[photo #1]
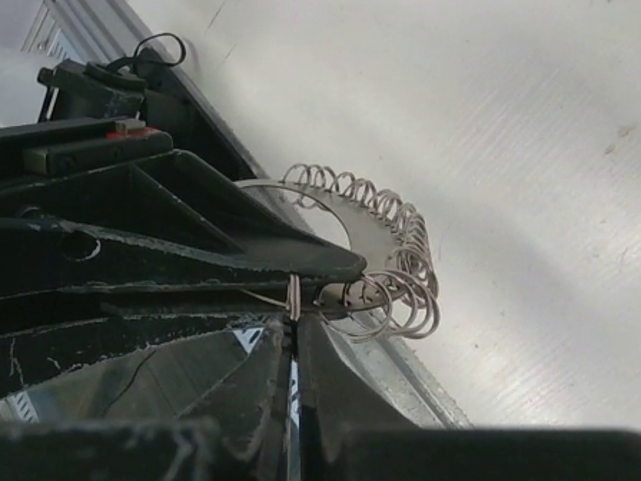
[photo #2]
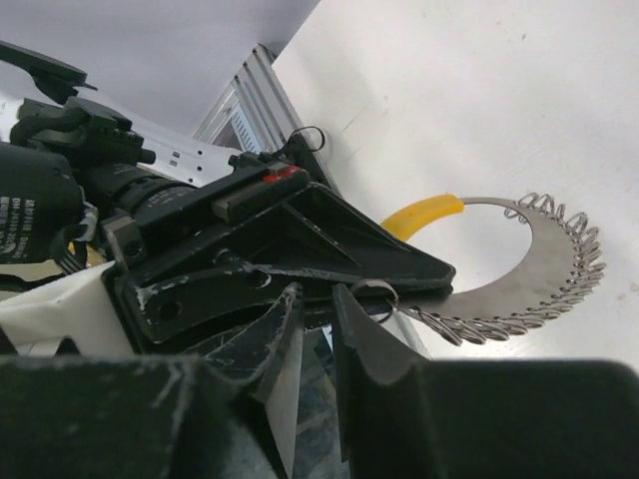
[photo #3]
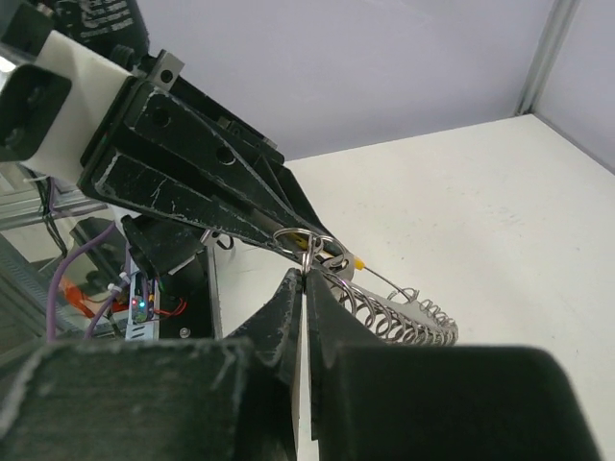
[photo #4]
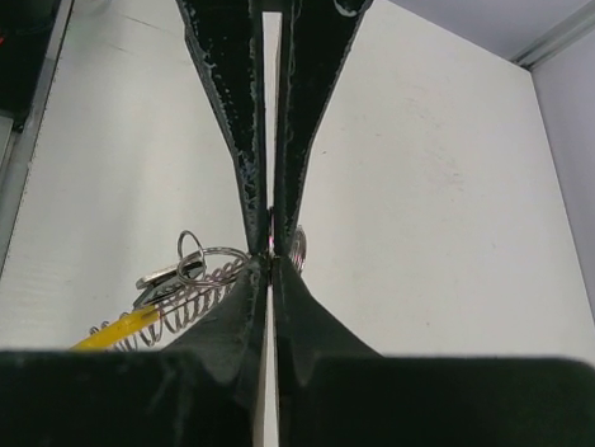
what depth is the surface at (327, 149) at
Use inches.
about 21.1 inches
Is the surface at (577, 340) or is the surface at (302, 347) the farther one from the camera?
the surface at (577, 340)
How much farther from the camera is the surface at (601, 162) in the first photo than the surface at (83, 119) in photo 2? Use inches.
4.3 inches
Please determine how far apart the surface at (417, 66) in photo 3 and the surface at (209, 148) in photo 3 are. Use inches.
about 26.3 inches
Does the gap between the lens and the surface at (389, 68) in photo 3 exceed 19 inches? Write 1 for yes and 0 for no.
1
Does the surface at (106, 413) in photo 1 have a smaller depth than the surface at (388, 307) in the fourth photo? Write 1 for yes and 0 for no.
0
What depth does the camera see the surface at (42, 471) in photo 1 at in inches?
about 1.2 inches
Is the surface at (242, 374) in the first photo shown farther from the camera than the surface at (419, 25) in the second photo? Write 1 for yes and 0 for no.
0
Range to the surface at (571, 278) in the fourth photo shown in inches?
about 27.1 inches
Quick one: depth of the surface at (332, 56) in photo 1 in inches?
about 18.0 inches
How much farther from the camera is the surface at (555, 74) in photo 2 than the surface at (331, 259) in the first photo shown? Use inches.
8.2 inches
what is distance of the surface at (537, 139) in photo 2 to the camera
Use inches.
about 15.1 inches
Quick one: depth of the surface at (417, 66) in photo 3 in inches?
about 28.3 inches
